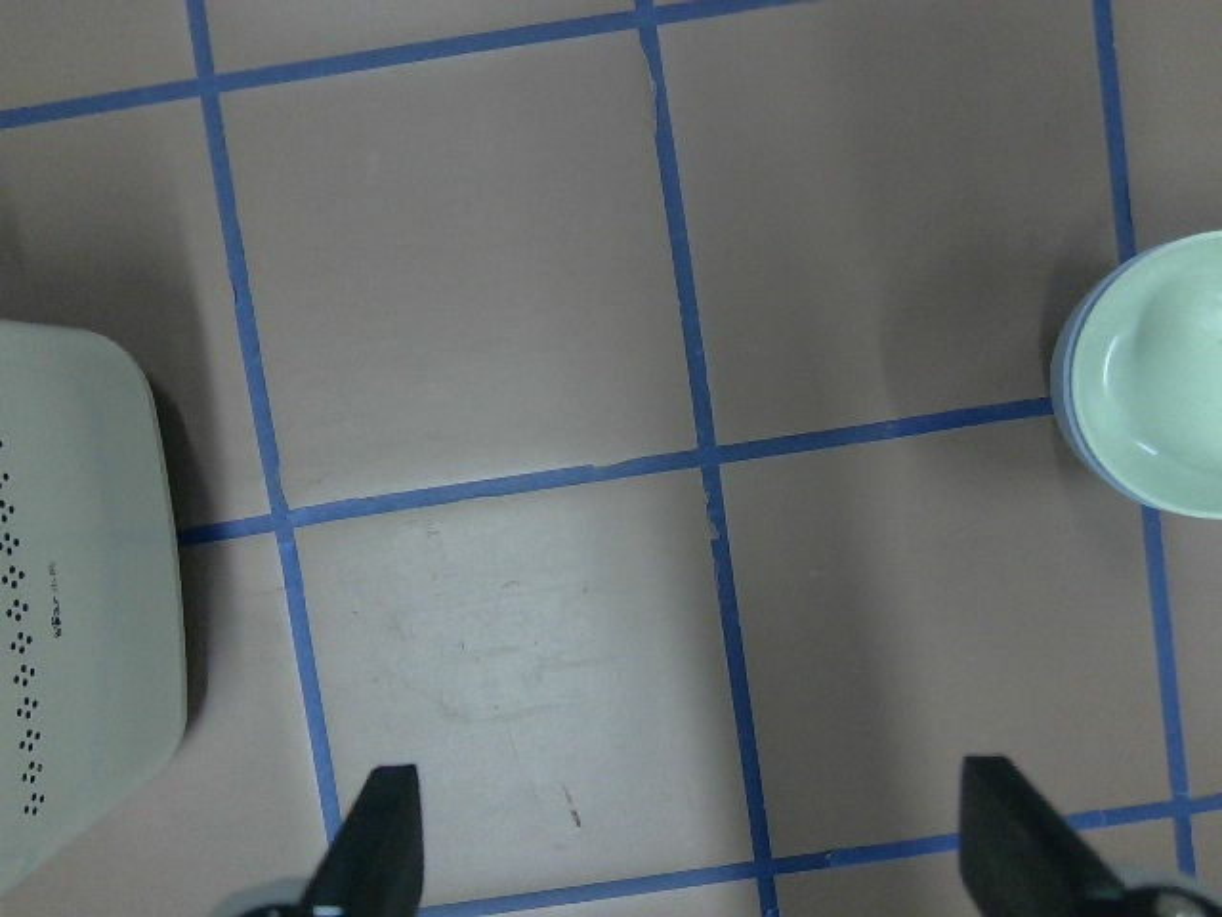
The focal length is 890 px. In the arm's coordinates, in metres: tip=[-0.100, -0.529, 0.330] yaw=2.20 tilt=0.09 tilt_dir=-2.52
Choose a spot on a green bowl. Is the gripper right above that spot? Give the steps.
Green bowl: at (1167, 375)
Going straight down, the gripper lands at: (643, 551)
Gap right in the image ≈ 0.281 m
Gap up in the image ≈ 0.092 m
Image right, in the arm's axes = (cos(yaw), sin(yaw)) = (cos(2.20), sin(2.20)) = (-0.589, 0.808)
Image up, in the arm's axes = (-sin(yaw), cos(yaw)) = (-0.808, -0.589)
Move = gap right × image right + gap up × image up = 0.281 × (-0.589, 0.808) + 0.092 × (-0.808, -0.589) = (-0.240, 0.173) m
Target = tip + move = (-0.100, -0.529) + (-0.240, 0.173) = (-0.340, -0.356) m
Distance to move = √((-0.240)² + 0.173²) = 0.296 m
Lined up (within 0.02 m)? 0.296 ≥ 0.02, so no
